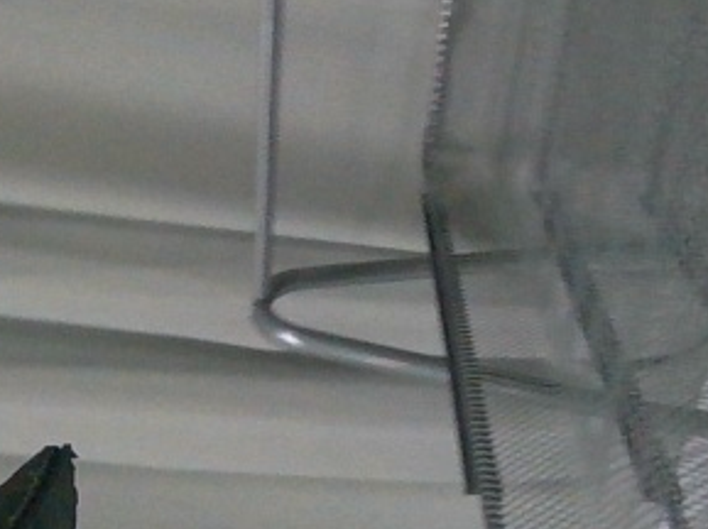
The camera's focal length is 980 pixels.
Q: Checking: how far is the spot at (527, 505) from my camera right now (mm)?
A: about 298 mm
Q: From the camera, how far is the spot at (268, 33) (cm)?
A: about 34.3 cm
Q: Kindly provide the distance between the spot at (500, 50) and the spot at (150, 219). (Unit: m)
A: about 0.207 m
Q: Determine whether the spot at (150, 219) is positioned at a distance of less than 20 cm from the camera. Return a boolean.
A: false
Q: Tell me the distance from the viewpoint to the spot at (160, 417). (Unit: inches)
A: about 21.4 in
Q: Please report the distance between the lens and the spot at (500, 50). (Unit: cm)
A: about 52.4 cm
